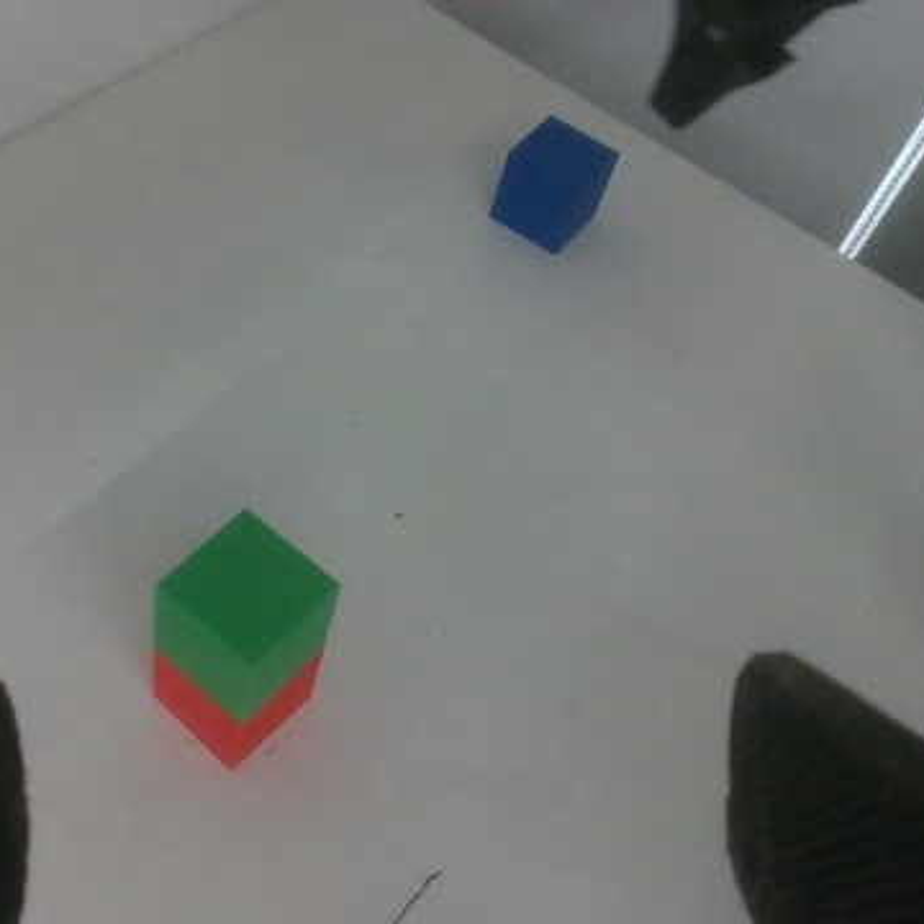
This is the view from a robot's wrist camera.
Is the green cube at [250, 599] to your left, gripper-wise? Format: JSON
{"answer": true}
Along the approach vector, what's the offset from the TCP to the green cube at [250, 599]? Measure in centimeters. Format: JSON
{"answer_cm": 27.4}
